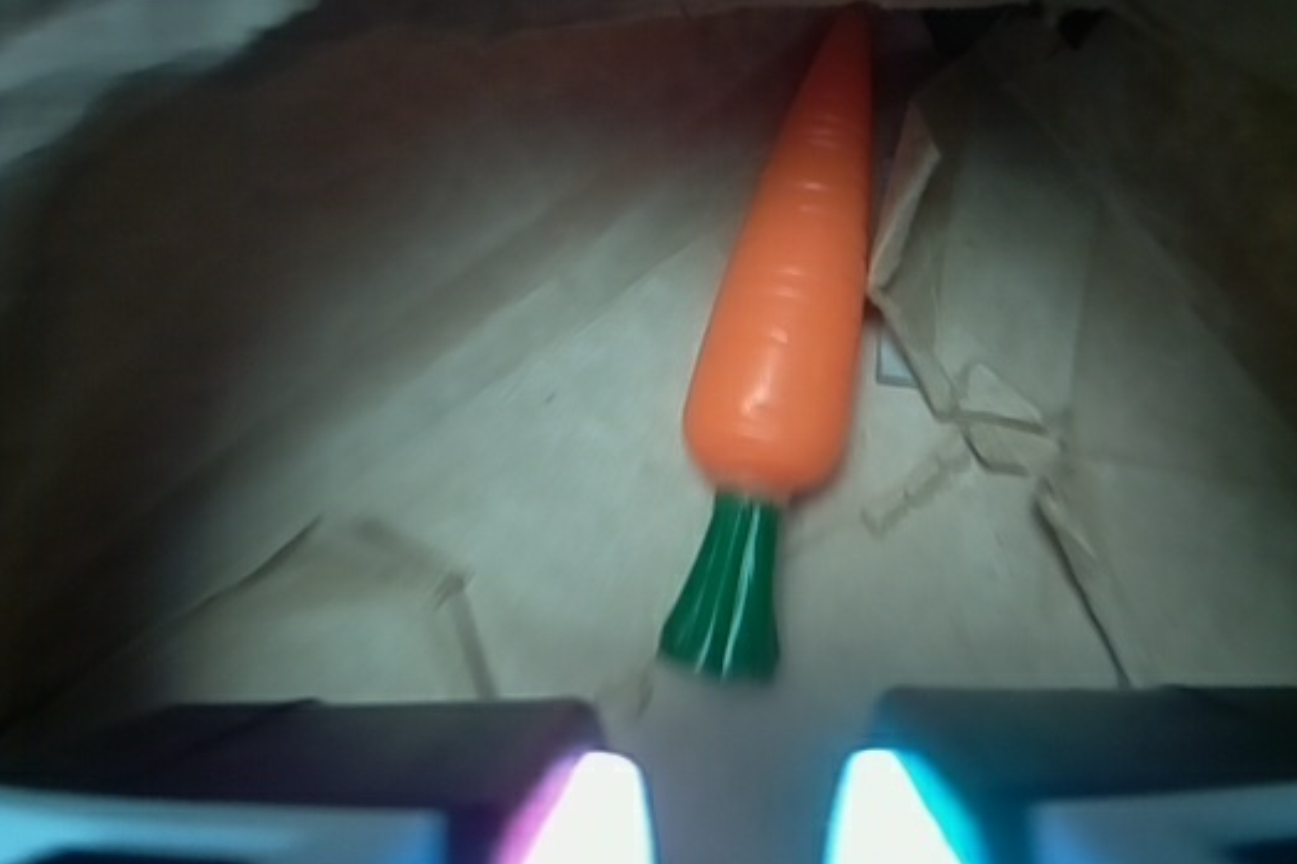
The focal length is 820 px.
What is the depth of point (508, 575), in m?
0.154
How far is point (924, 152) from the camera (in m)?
0.159
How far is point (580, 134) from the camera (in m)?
0.160
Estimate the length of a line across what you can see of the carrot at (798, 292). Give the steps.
Physical size ≈ 13.0 cm
Edges: (703, 673), (866, 22)
Size in pixels = sqrt((866 - 703)^2 + (673 - 22)^2) = 671 px
